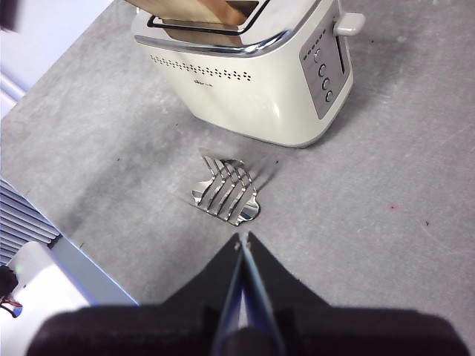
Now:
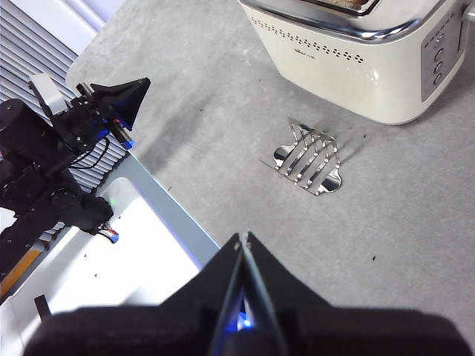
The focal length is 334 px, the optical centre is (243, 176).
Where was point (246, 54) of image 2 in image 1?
[163, 103]
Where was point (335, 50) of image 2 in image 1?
[225, 72]
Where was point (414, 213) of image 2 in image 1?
[331, 227]
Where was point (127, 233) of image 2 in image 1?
[32, 303]
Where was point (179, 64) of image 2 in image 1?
[97, 120]
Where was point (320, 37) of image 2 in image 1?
[210, 60]
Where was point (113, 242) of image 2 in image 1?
[15, 317]
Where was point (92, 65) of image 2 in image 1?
[8, 133]
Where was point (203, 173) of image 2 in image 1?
[119, 223]
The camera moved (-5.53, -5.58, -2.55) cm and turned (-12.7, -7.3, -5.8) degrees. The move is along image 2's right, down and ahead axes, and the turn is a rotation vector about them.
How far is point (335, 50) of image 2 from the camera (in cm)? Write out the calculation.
Match in image 1: (225, 72)
Lens distortion: small
With the camera's turn undone = (225, 72) rotated by (12.7, 7.3, 5.8) degrees = (284, -17)
Shift in y = -17 - 50 = -67 px
Pixels from centre = -17 - 176 = -193 px
Depth = (focal length * move down - pixels from centre * move ahead) / shift = (334 * (-5.58) - (-193) * (-2.55)) / (-67) = (-1863.72 - 492.15) / (-67) = -2355.87 / (-67) = 35.2 cm
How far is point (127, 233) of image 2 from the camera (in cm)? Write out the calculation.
Match in image 1: (32, 303)
Lens distortion: small
With the camera's turn undone = (32, 303) rotated by (12.7, 7.3, 5.8) degrees = (89, 201)
Shift in x = 89 - 127 = -38 px
Pixels from centre = 89 - 243 = -154 px
Depth = (focal length * move right - pixels from centre * move ahead) / shift = (334 * (-5.53) - (-154) * (-2.55)) / (-38) = (-1847.02 - 392.7) / (-38) = -2239.72 / (-38) = 58.9 cm
